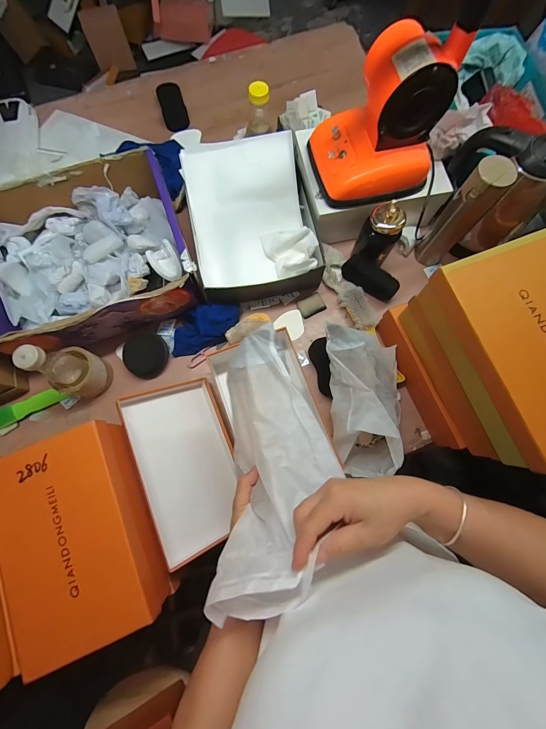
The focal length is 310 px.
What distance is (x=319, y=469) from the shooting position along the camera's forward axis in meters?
0.366

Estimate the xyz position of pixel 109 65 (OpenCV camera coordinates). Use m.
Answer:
(-0.853, -1.562, 1.594)

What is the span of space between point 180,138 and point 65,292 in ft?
1.646

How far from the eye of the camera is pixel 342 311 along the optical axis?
697mm

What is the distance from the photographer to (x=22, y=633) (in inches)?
15.72

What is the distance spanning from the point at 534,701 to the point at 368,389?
1.356 feet

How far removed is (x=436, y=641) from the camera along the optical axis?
0.204m

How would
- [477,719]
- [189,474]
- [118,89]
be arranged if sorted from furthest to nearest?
[118,89] → [189,474] → [477,719]

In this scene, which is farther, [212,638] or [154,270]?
[154,270]

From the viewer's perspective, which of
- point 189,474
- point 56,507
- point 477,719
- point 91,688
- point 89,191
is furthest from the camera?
point 91,688

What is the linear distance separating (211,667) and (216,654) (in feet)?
0.035

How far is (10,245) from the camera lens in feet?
2.192

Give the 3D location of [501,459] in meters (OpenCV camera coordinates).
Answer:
(0.330, 0.137, 0.440)

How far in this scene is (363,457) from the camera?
0.608 metres

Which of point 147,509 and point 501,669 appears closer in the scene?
point 501,669

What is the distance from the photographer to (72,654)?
39.0cm

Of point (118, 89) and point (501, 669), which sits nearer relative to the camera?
point (501, 669)

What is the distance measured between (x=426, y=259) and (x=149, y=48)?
6.781ft

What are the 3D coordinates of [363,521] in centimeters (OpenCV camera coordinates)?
(8.4, 14.7, 28.5)

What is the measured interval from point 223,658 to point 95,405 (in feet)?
1.670

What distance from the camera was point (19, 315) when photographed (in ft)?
1.997

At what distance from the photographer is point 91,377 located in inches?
23.28

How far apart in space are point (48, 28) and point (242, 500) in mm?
2656
